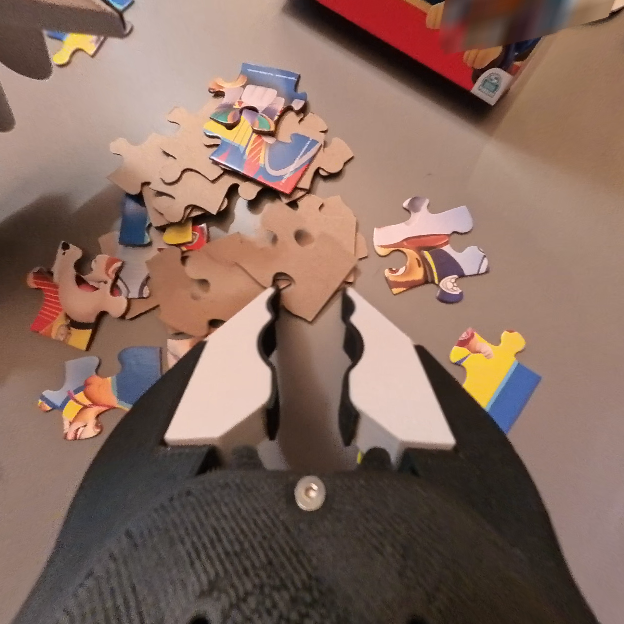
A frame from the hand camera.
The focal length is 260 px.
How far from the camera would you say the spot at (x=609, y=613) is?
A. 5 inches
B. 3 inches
A

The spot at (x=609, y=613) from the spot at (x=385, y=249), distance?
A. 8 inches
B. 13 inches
A

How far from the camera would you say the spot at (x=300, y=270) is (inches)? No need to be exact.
6 inches.

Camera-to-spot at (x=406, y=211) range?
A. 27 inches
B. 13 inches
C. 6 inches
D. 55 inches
C

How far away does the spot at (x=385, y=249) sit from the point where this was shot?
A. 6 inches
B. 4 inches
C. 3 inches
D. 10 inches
A

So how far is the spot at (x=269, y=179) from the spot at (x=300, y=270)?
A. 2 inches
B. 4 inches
A

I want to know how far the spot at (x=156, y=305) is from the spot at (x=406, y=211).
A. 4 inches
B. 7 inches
B

